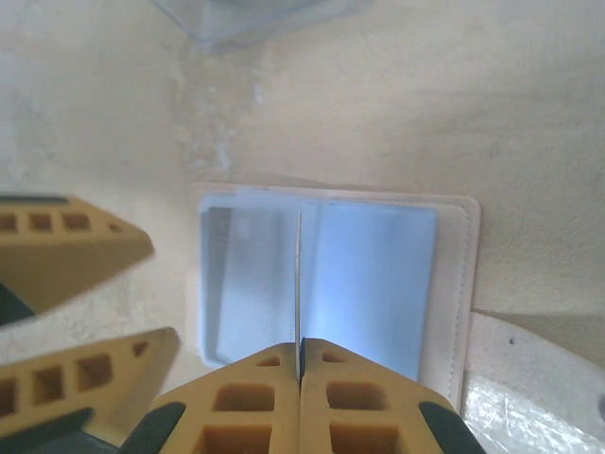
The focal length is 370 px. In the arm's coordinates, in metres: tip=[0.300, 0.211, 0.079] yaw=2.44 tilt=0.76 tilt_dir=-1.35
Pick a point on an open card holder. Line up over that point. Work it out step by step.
Open card holder: at (378, 274)
Spot straight below the gripper: (406, 305)
Gap right in the picture: about -0.012 m
Gap up in the picture: about 0.011 m
Picture right, in the arm's axes = (cos(yaw), sin(yaw)) = (cos(2.44), sin(2.44)) = (-0.764, 0.645)
Picture up, in the arm's axes = (-sin(yaw), cos(yaw)) = (-0.645, -0.764)
Move = gap right * picture right + gap up * picture up = -0.012 * (-0.764, 0.645) + 0.011 * (-0.645, -0.764) = (0.002, -0.016) m
New position = tip + move = (0.300, 0.211) + (0.002, -0.016) = (0.302, 0.195) m
Length of the move = sqrt(0.002^2 + (-0.016)^2) = 0.016 m
Already lined up (within 0.02 m)? 0.016 < 0.02, so yes
